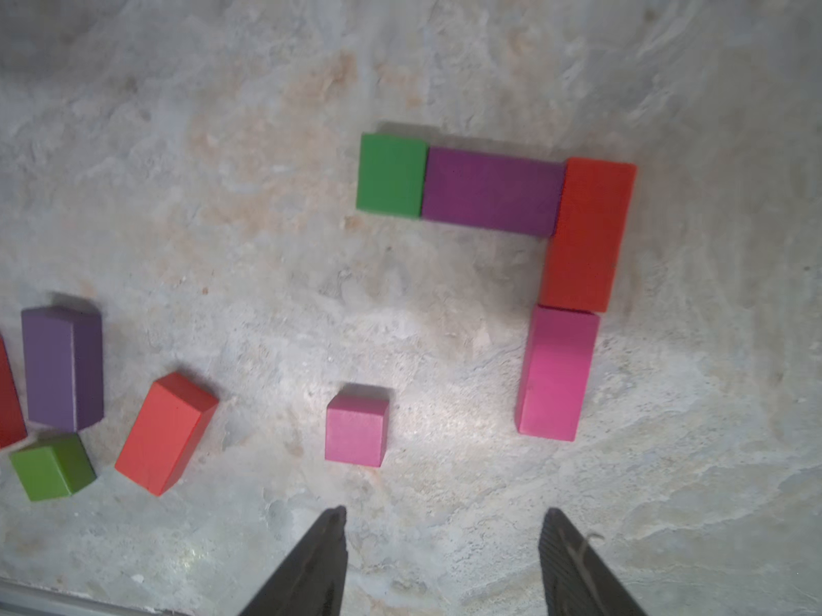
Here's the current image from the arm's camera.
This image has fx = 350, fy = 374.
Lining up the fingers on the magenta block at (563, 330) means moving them 2.2 inches to the right and 0.5 inches up.
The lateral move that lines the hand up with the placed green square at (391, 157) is 0.9 inches to the left.
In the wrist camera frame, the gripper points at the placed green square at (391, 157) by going up.
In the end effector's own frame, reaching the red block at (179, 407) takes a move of 5.6 inches to the left, 1.3 inches down and 3.3 inches forward.
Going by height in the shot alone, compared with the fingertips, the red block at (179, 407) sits higher.
